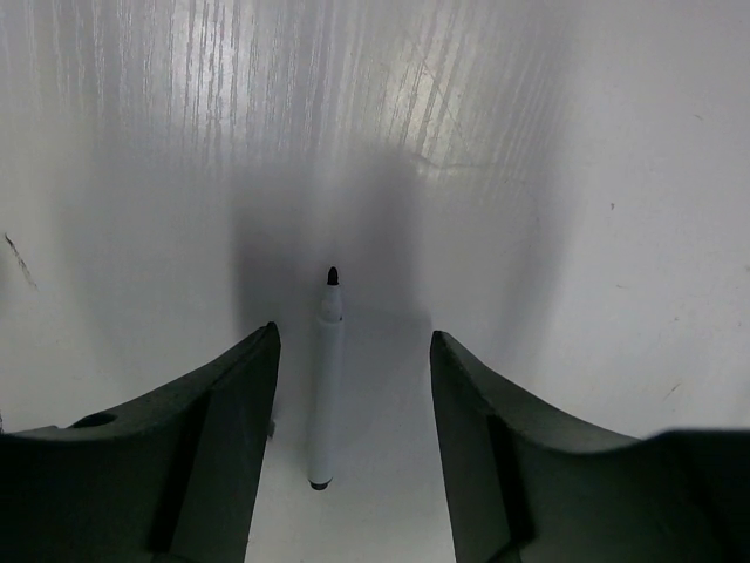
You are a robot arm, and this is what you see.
**Question:** Which direction and how far sideways to align the fingertips with the white pen at x=329, y=323? Use a full sentence.
**Answer:** Lining my fingers up with the white pen at x=329, y=323 takes a sideways move of 9mm left.

**Question:** At what distance from the camera does the white pen at x=329, y=323 appear? Use a full sentence.
**Answer:** In this image, the depth of the white pen at x=329, y=323 is roughly 153mm.

